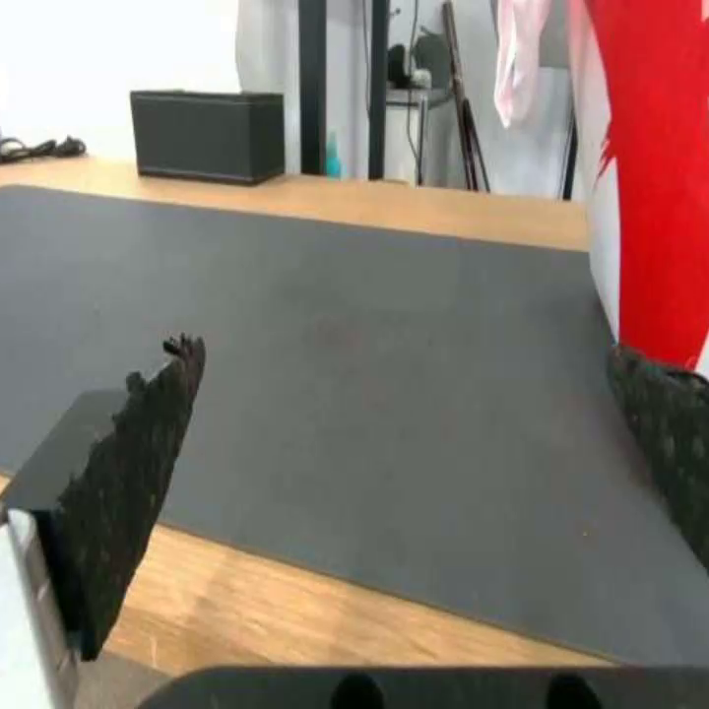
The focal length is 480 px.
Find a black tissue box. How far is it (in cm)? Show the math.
Position in the image: (196, 136)
Opposite edges: (134, 135), (283, 140)
Size in pixels = sqrt((283 - 134)**2 + (140 - 135)**2) = 149 px
Physical size ~ 23.1 cm
Distance = focal length * physical size / size in pixels = 480 * 23.1 / 149 = 74.4 cm
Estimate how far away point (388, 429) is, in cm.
27.9
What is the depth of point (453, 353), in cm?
35.3
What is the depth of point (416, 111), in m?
1.829
